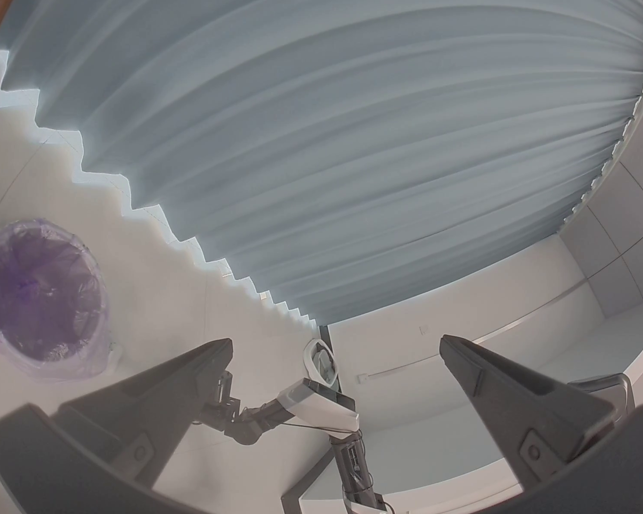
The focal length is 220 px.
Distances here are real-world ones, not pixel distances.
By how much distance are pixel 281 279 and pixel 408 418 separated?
1669 millimetres

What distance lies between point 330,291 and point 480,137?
1188 millimetres

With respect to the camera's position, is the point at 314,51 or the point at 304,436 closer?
the point at 314,51

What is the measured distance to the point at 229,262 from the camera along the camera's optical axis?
1.051 m

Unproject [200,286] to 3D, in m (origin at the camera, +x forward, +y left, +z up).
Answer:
(0.897, 0.518, -0.134)

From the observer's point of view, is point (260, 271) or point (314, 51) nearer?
point (314, 51)

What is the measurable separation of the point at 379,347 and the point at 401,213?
1.497m

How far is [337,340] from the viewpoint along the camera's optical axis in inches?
84.32

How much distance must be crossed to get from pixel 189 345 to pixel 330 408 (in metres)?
0.632

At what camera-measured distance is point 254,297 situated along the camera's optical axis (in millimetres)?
1303

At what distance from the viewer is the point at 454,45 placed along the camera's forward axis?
36.7 centimetres

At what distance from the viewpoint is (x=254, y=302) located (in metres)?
1.291

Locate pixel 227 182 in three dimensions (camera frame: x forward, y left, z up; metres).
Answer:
(0.687, 0.318, 0.243)

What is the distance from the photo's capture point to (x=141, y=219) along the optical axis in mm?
665

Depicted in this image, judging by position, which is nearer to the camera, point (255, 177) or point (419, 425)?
point (255, 177)

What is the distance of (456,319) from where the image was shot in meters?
1.798

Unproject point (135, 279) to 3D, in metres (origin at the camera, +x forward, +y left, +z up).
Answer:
(0.597, 0.594, -0.086)

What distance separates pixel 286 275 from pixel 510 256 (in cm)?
209.9

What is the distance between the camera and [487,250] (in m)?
1.409

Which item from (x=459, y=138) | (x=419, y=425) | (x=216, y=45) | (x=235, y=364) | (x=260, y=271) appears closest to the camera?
(x=216, y=45)

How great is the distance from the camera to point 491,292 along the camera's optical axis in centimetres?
174.0

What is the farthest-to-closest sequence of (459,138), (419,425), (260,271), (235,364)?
(419,425)
(260,271)
(235,364)
(459,138)

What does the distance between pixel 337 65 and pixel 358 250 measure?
0.816 meters
